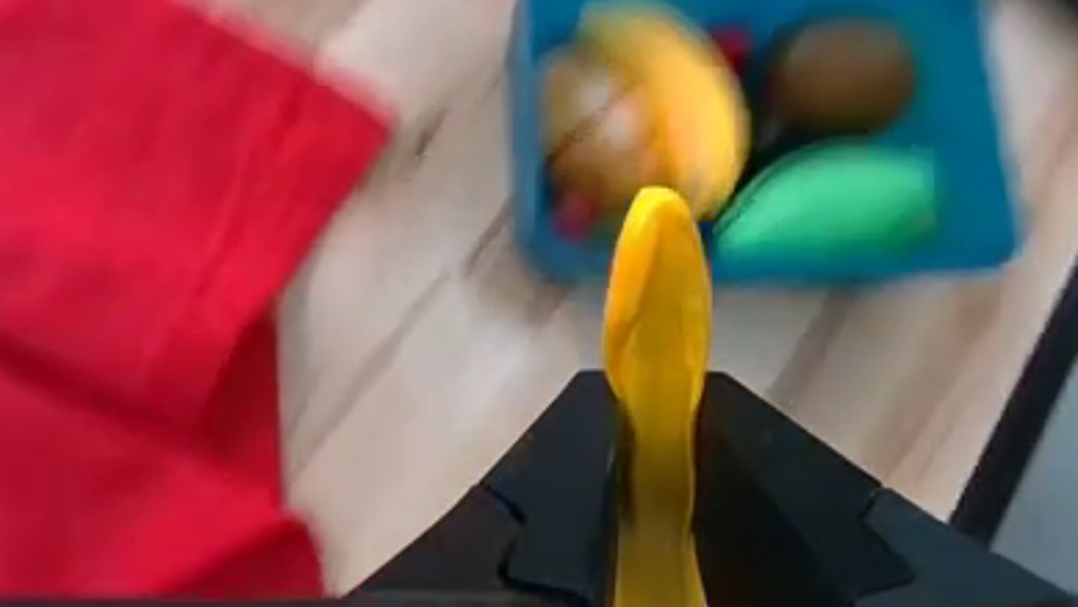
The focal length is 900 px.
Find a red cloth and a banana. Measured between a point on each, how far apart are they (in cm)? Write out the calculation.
Red cloth: pixel (20, 173), depth ≈ 29.7 cm
Banana: pixel (655, 51), depth ≈ 33.9 cm
Gap in the image plane ≈ 22.1 cm
Depth gap = 33.9 - 29.7 = 4.2 cm
Distance = √(gap in the image plane² + depth gap²) = √(22.1² + 4.2²) = 22.5 cm
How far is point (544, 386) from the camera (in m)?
0.338
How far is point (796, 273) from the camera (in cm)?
33.8
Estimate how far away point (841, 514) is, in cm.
7.0
